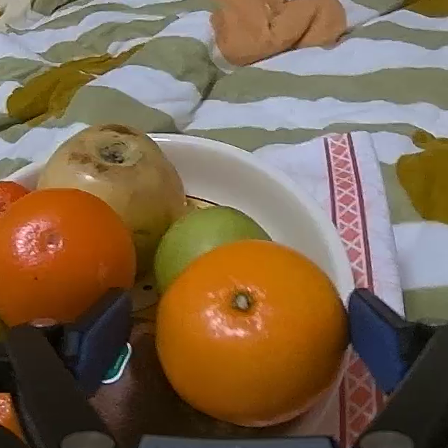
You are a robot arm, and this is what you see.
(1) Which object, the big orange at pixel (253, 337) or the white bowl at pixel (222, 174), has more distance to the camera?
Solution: the white bowl
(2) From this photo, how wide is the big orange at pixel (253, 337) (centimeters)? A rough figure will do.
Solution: 5 cm
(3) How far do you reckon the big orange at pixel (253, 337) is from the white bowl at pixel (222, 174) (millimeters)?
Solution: 152 mm
